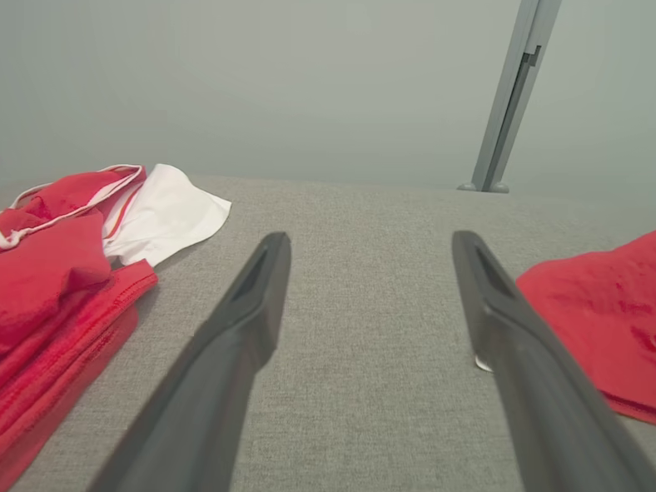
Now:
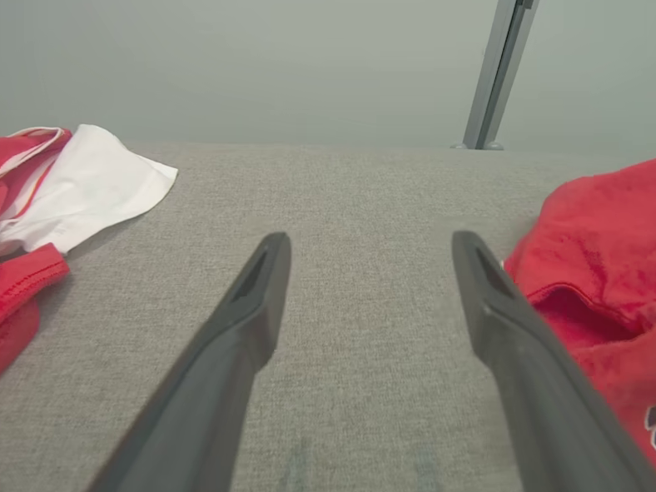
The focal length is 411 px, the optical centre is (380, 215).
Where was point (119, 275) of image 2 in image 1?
[194, 285]
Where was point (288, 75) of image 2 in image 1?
[316, 118]
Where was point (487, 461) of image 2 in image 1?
[473, 434]
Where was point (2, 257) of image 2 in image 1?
[113, 267]
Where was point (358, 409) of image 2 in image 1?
[378, 392]
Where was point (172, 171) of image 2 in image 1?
[227, 204]
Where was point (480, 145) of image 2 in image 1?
[486, 187]
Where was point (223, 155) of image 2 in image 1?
[266, 191]
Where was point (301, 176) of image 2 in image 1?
[331, 211]
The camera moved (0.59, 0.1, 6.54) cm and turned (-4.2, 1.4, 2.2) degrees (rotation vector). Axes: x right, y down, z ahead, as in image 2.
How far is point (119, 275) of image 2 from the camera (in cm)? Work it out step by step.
Match in image 1: (194, 285)
Lens distortion: small
With the camera's turn undone = (194, 285) rotated by (4.2, -1.4, -2.2) degrees = (186, 262)
Parallax in x = 186 − 119 = 67 px
Pixels from centre = 186 − 380 = -194 px
Depth = (focal length × move right − pixels from centre × move ahead) / parallax = (411 × 0.59 − (-194) × 6.54) / 67 = (242.49 − (-1268.76)) / 67 = 1511.25 / 67 = 22.6 cm
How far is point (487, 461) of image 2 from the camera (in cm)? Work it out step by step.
Match in image 1: (473, 434)
Lens distortion: small
With the camera's turn undone = (473, 434) rotated by (4.2, -1.4, -2.2) degrees = (467, 392)
Parallax in y = 392 − 461 = -69 px
Pixels from centre = 392 − 215 = 177 px
Depth = (focal length × move down − pixels from centre × move ahead) / parallax = (411 × 0.1 − 177 × 6.54) / (-69) = (41.1 − 1157.58) / (-69) = -1116.48 / (-69) = 16.2 cm
